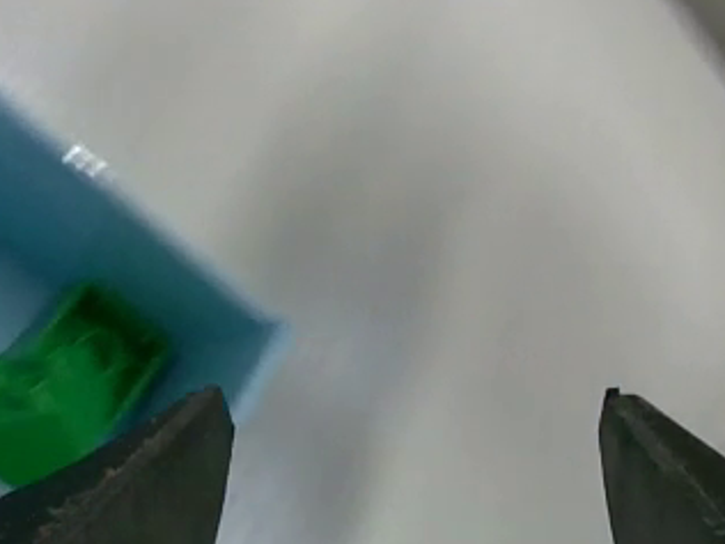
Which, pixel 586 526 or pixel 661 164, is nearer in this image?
pixel 586 526

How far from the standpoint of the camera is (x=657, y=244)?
0.49 meters

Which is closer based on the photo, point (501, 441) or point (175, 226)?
point (175, 226)

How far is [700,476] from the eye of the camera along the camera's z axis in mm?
99

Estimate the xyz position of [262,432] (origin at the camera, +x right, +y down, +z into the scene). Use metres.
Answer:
(-0.034, 0.056, 0.314)

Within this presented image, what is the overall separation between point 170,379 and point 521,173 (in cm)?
22.8

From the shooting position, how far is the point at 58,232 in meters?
0.25

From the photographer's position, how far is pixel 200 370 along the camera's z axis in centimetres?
25.3

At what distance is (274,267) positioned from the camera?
33.2 centimetres

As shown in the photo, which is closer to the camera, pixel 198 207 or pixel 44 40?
pixel 44 40

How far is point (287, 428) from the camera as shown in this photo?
32.0 cm

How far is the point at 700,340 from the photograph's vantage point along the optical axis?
0.50 metres

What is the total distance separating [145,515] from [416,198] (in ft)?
0.92

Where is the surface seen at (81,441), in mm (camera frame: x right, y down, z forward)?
(-71, 44, 236)

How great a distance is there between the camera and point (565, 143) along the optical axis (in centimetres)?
46.0

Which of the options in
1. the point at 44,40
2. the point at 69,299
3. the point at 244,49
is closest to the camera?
the point at 69,299

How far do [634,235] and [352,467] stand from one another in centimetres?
23.3

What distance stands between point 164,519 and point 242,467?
188mm

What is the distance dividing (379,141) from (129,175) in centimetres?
11.4

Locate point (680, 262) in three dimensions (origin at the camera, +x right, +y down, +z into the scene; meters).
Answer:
(0.184, -0.005, 0.506)

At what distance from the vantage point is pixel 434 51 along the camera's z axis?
41.2cm

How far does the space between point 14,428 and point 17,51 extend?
0.414 ft

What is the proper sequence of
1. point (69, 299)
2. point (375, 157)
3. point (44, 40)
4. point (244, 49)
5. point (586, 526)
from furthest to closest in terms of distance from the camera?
point (586, 526), point (375, 157), point (244, 49), point (44, 40), point (69, 299)
